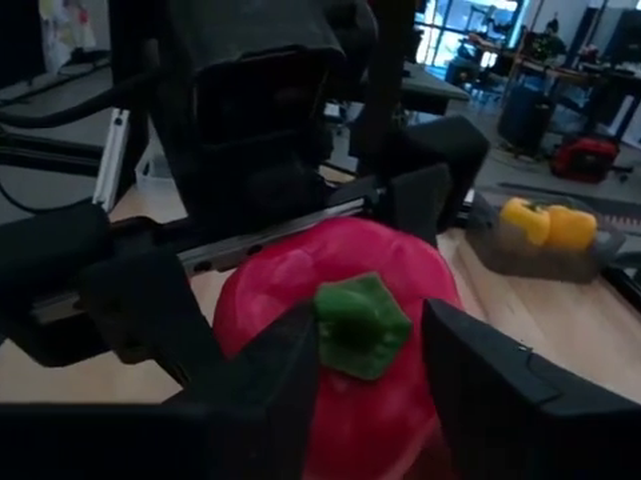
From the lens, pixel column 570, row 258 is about 24.2 inches away.
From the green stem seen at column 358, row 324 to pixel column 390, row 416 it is 0.9 inches.
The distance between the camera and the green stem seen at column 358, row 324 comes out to 4.0 inches.
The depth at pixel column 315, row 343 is 3.7 inches.
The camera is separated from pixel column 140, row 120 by 23.9 inches.
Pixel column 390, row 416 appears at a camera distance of 4.0 inches.
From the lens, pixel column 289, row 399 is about 2.7 inches away.
